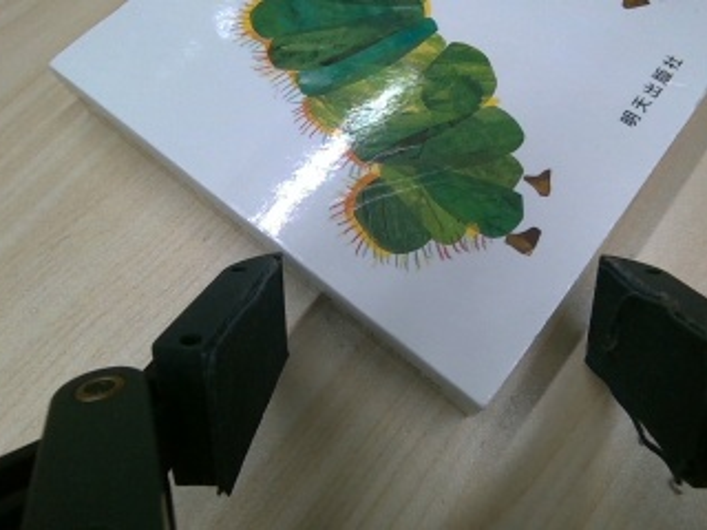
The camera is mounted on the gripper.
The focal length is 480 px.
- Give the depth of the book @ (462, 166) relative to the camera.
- ~10.1 centimetres.
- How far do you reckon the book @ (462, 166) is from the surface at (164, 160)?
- ~7.1 centimetres.
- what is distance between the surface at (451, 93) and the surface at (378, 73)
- ~1.8 centimetres.
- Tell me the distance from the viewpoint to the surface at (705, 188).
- ~11.2 centimetres.
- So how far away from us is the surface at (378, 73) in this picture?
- ~11.3 centimetres.
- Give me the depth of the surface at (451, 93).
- ~10.9 centimetres.
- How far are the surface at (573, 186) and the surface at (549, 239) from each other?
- ~1.4 centimetres.
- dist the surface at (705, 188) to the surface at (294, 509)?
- ~12.2 centimetres.
